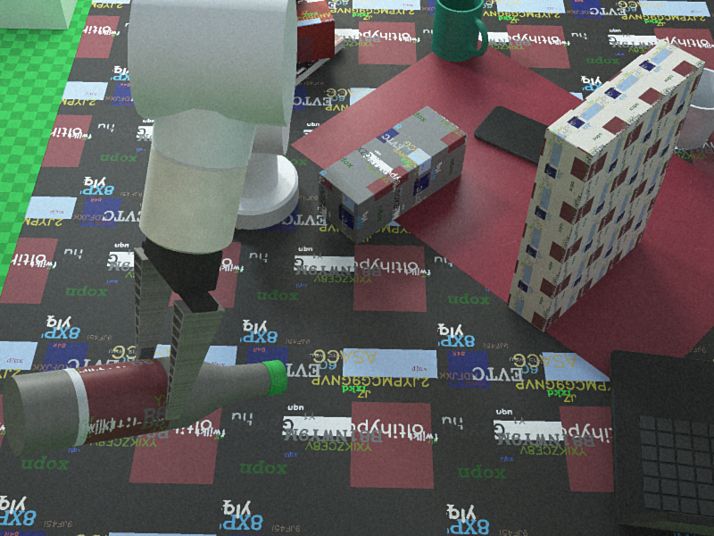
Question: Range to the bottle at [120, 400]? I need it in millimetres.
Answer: ~750 mm

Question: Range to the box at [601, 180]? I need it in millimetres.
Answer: ~1003 mm

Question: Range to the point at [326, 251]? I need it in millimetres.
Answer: ~1243 mm

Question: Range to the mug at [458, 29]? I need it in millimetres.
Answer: ~1444 mm

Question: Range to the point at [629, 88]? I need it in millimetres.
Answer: ~1008 mm

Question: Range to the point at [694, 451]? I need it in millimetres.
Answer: ~1055 mm

